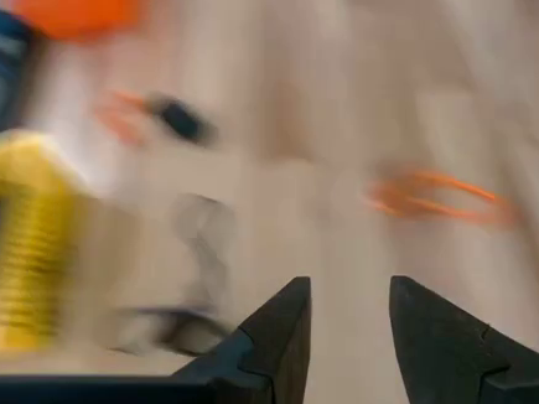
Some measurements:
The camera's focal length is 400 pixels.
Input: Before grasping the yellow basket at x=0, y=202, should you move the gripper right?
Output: no
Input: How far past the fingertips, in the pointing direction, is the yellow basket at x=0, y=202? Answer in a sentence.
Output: In the pointing direction, the distance still to close between the jaws and the yellow basket at x=0, y=202 is 18.5 cm.
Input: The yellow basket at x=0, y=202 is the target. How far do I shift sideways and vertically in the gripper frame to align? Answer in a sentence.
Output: It's 24.6 cm to the left and 2.9 cm down in the gripper's frame.
